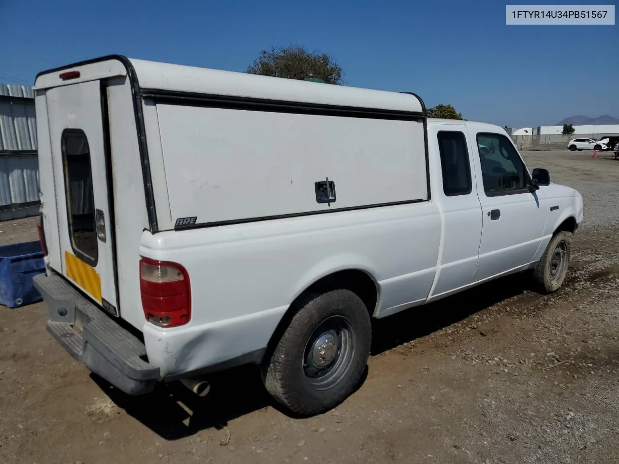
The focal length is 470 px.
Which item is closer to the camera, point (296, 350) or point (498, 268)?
point (296, 350)

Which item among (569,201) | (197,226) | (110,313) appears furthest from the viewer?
(569,201)

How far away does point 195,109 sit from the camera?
8.46 feet

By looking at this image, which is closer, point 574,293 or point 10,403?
point 10,403

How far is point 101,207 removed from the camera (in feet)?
9.41

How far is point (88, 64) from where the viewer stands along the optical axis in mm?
2816

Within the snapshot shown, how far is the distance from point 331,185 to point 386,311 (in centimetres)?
119

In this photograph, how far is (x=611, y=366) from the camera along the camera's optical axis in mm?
4172

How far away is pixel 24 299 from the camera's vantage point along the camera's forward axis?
5230 millimetres

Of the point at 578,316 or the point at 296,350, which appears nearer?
the point at 296,350

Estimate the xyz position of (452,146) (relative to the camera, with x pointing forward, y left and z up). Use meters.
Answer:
(4.20, -1.27, 0.76)

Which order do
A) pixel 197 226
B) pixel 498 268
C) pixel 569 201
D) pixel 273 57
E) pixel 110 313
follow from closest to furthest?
pixel 197 226, pixel 110 313, pixel 498 268, pixel 569 201, pixel 273 57

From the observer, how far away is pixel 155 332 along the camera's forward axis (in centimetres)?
250

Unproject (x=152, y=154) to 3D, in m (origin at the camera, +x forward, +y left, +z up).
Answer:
(2.44, 0.81, 0.40)

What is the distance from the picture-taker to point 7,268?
500 cm

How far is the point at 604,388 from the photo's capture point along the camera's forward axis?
380 cm

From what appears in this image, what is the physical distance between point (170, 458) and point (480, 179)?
3433mm

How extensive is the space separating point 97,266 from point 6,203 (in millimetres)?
7584

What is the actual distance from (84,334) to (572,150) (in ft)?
172

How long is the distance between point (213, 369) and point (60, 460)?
1.11 meters

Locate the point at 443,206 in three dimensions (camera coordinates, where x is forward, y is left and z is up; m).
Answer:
(3.96, -1.12, 0.21)

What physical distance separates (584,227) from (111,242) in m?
9.86

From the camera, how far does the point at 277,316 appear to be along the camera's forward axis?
115 inches
